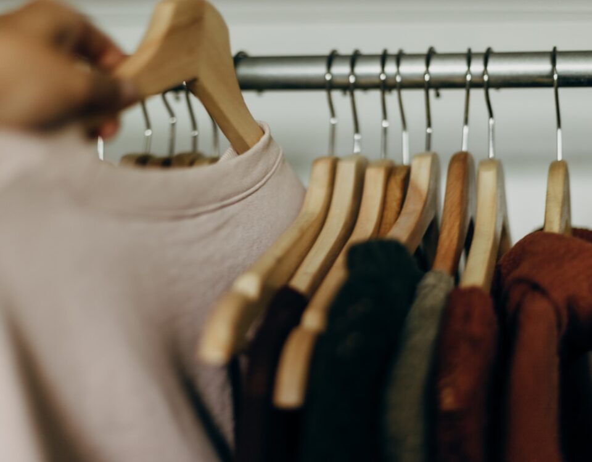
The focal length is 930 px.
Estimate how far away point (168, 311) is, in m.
0.466
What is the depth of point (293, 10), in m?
0.832
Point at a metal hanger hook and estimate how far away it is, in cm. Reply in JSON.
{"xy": [402, 111], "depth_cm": 62.5}
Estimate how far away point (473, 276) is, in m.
0.497
